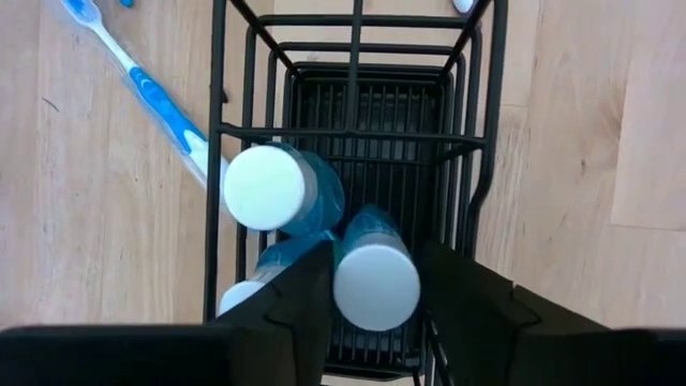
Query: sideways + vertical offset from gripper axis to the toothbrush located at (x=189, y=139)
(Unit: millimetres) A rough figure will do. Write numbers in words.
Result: Left by ninety-five millimetres, then up by eighteen millimetres.
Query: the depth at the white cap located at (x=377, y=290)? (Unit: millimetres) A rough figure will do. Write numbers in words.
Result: Eighty-eight millimetres.
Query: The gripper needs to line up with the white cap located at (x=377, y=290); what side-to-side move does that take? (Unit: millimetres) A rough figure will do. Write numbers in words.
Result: Left by two millimetres.
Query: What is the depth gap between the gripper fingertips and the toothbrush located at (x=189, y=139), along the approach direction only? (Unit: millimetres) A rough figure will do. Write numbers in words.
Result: Eighty-nine millimetres.
